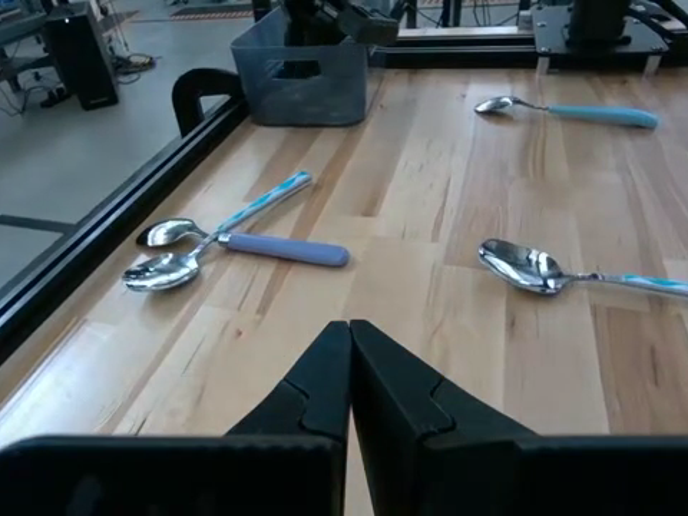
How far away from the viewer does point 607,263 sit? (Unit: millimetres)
295 millimetres

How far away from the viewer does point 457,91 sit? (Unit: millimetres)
529 millimetres

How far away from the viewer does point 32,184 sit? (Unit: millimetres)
2364 millimetres

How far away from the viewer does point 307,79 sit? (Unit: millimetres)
452 millimetres

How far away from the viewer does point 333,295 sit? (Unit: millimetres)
286 millimetres

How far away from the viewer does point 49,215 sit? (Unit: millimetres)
2099 millimetres

